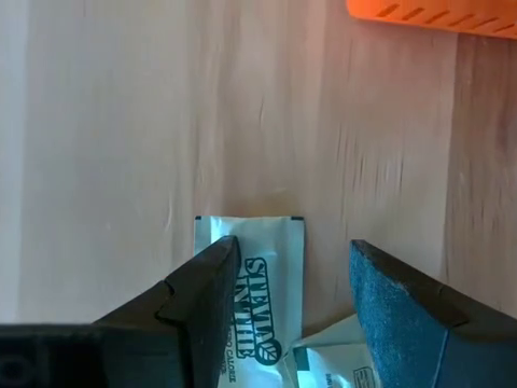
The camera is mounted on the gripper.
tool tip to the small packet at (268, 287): 0.015 m
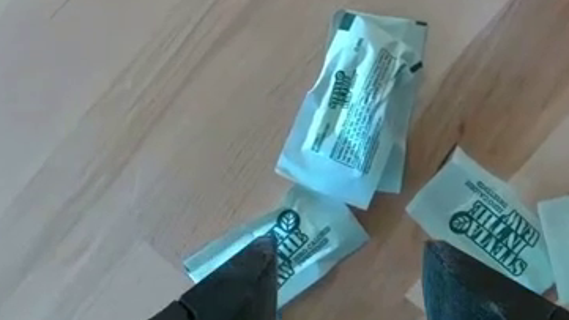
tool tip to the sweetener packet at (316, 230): 0.075 m
